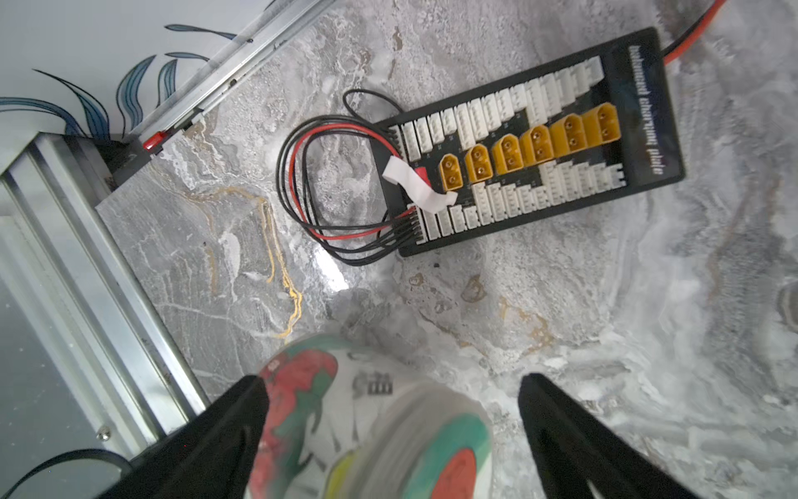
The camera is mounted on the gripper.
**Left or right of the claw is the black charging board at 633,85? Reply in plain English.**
Right!

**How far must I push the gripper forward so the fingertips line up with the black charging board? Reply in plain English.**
It's 0.078 m.

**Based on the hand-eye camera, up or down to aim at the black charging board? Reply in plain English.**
Camera frame says up.

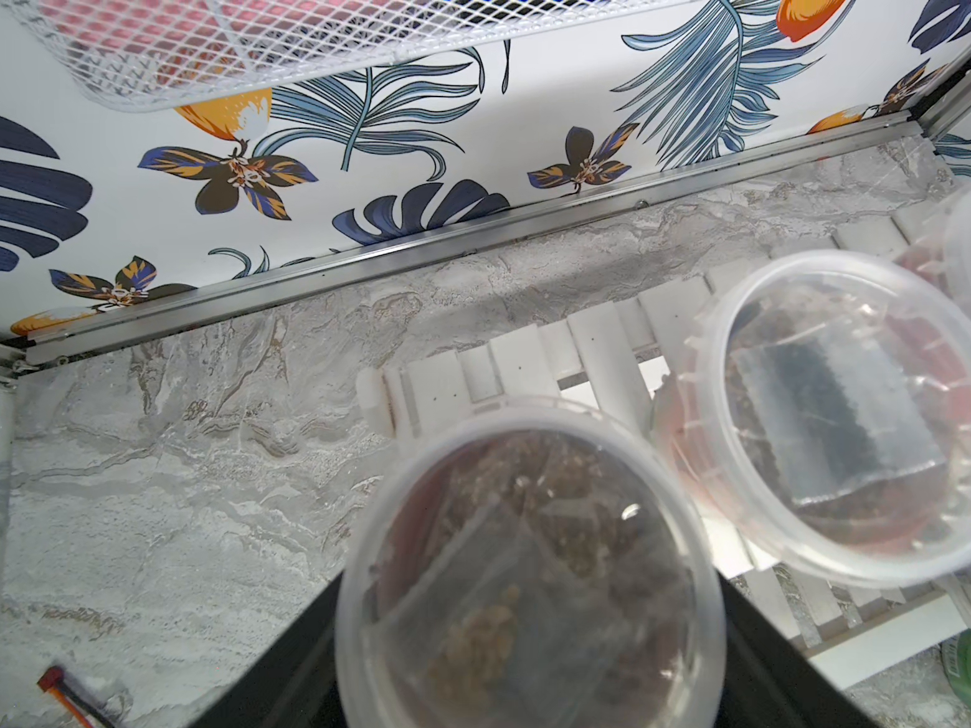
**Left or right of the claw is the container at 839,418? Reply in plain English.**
Right!

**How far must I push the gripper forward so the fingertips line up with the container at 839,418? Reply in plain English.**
It's 0.015 m.

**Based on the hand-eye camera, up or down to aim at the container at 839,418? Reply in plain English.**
Camera frame says up.

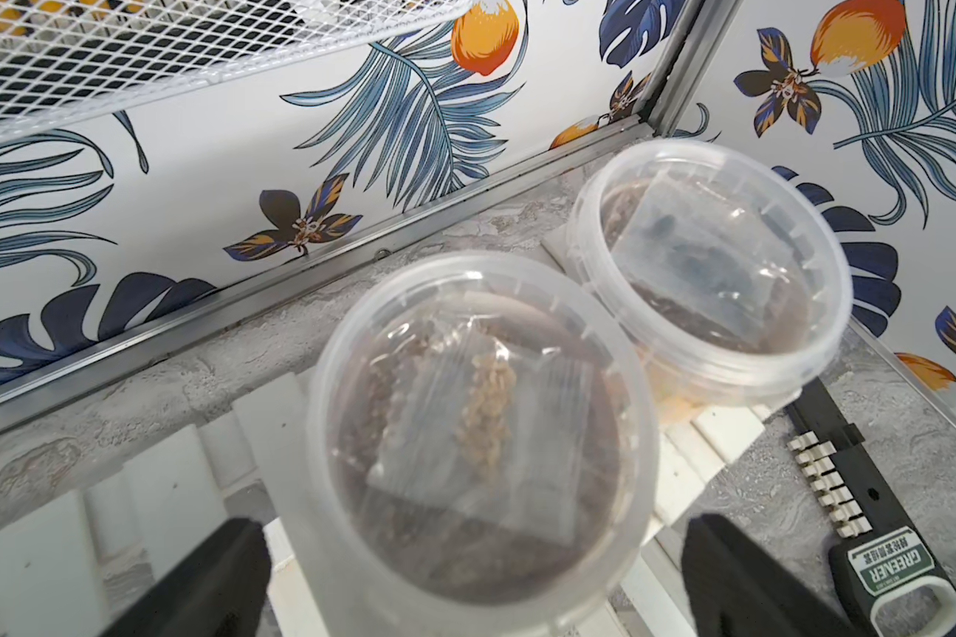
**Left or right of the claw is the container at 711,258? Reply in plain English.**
Right!

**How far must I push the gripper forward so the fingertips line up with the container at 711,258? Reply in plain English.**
It's 0.052 m.

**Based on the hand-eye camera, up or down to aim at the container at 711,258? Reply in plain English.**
Camera frame says up.

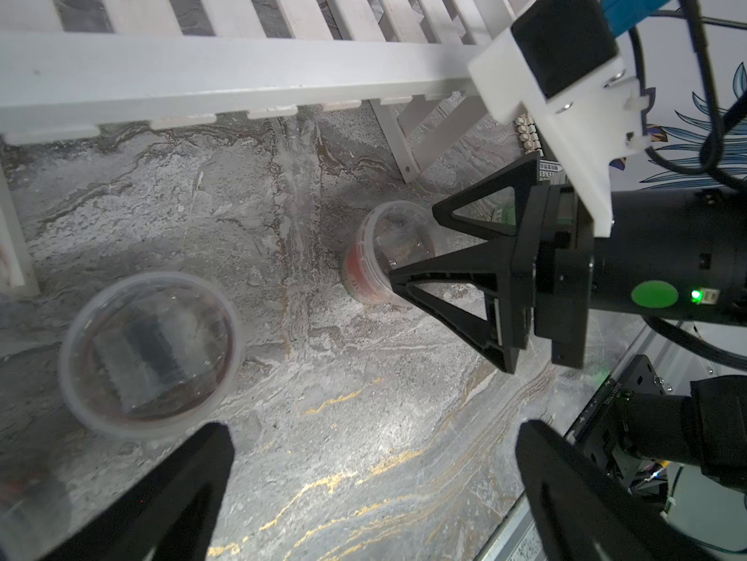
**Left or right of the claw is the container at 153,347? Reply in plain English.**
Left!

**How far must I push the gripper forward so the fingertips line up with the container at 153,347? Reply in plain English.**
It's 0.047 m.

